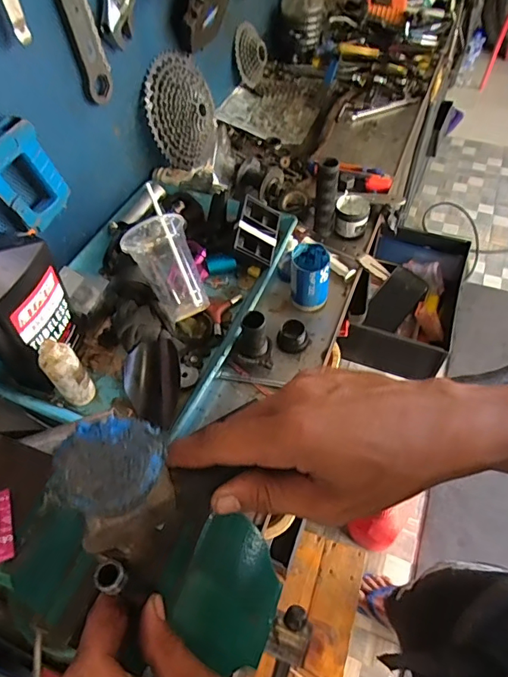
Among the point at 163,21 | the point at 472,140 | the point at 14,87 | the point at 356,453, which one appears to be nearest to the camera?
the point at 356,453

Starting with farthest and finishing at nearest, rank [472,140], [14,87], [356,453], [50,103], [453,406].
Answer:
[472,140] > [50,103] > [14,87] > [453,406] > [356,453]

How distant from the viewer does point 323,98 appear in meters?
1.028

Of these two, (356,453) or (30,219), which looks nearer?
(356,453)

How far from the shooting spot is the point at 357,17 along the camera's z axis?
1.205m

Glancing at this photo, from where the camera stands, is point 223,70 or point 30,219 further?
point 223,70

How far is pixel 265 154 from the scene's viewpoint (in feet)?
3.008

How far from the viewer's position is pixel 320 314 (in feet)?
2.242

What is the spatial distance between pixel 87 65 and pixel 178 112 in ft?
0.643

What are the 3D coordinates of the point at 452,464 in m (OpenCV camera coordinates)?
(0.103, 0.065, 0.241)

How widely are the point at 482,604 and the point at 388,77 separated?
105.1 cm

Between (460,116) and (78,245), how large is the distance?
2.269 meters

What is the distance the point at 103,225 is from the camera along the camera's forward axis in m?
0.754

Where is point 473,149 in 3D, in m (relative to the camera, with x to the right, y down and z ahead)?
(1.112, -0.958, 2.364)

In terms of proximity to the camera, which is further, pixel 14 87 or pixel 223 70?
pixel 223 70

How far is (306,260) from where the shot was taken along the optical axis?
663 mm

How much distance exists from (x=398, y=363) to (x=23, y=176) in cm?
70.3

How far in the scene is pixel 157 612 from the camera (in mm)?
276

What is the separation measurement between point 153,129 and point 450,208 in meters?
1.512

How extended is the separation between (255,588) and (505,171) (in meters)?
2.458

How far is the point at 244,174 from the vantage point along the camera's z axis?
82.7 centimetres

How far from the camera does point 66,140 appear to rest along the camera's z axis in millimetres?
649

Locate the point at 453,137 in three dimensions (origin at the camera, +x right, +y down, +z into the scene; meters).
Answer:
(1.016, -1.022, 2.373)
